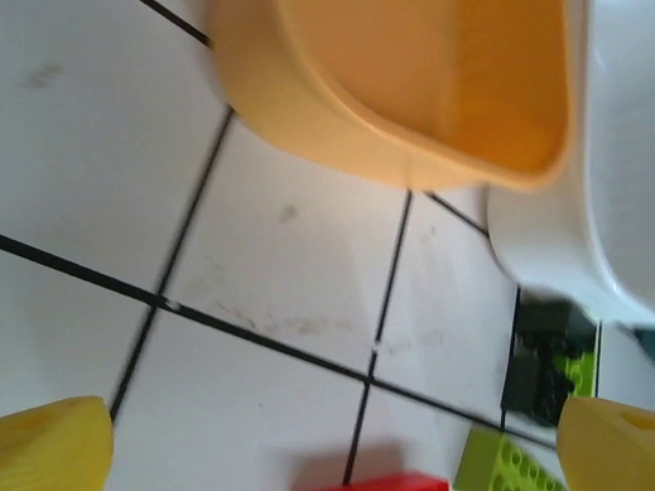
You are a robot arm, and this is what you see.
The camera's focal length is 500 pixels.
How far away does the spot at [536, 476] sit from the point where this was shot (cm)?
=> Along the camera's viewing axis, the spot at [536, 476] is 24.8 centimetres out.
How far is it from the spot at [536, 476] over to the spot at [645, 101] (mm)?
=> Going straight from the spot at [536, 476] to the spot at [645, 101] covers 302 millimetres.
